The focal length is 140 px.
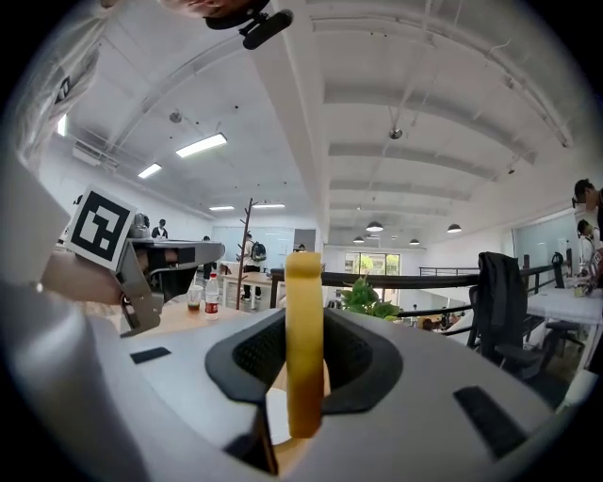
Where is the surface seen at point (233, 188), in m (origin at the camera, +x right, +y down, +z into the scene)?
(-2.776, -2.011, 5.022)

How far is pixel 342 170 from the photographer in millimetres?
3826

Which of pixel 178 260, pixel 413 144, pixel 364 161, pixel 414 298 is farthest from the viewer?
pixel 414 298

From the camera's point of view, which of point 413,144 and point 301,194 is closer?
point 413,144

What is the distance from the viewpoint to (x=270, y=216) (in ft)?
19.108

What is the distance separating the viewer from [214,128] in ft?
7.493

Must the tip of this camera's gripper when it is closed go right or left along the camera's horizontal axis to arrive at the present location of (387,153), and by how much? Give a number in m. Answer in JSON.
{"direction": "right", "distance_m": 1.992}

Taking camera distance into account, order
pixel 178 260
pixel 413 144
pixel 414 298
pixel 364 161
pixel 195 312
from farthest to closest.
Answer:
pixel 414 298 → pixel 364 161 → pixel 413 144 → pixel 195 312 → pixel 178 260

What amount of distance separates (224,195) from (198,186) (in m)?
1.157

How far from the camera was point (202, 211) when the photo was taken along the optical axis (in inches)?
220.75

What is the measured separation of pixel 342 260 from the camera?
21.481 feet

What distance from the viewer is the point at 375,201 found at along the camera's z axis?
5.047 metres

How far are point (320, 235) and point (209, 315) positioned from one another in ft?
17.498

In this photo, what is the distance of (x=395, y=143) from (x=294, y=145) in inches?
110.00

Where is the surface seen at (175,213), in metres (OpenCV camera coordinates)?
(-5.360, -1.131, 4.679)

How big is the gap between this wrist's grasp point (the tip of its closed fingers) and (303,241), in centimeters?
551.7

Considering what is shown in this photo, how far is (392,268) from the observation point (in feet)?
19.349

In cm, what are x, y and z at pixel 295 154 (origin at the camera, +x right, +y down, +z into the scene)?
(-9.7, -89.6, 135.7)

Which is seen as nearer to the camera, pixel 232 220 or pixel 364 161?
pixel 364 161

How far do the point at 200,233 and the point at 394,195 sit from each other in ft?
27.043

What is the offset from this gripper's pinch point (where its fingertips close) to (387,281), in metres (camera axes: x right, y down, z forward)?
(0.483, 0.180, 0.627)

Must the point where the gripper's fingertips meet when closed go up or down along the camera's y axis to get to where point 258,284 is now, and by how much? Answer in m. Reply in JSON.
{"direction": "down", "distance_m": 0.510}

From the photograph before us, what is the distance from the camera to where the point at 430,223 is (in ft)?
17.224

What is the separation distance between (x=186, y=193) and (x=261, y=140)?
4.845 metres

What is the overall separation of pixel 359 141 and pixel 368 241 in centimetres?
460.0

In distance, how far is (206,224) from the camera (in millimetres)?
6154

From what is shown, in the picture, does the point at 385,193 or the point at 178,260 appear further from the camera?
the point at 385,193
